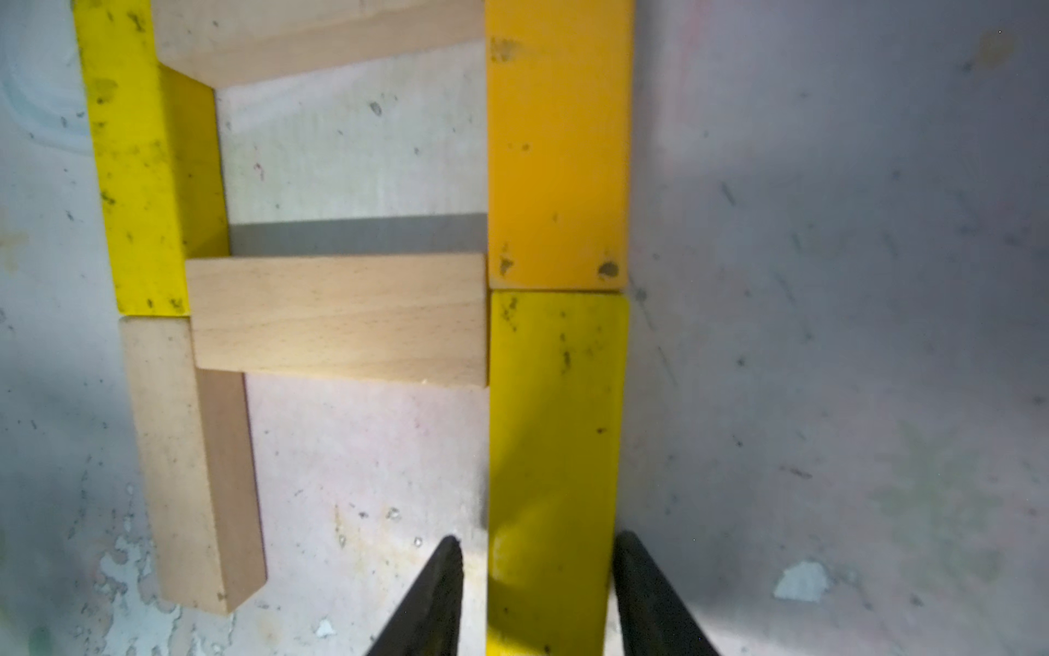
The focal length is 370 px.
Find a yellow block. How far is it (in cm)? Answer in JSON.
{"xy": [559, 335], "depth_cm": 7.6}
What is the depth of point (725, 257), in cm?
8.3
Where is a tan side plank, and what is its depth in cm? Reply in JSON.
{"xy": [384, 317], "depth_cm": 9.0}
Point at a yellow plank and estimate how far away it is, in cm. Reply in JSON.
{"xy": [559, 44], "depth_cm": 7.1}
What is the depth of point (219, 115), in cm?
11.2
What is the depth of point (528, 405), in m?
0.079
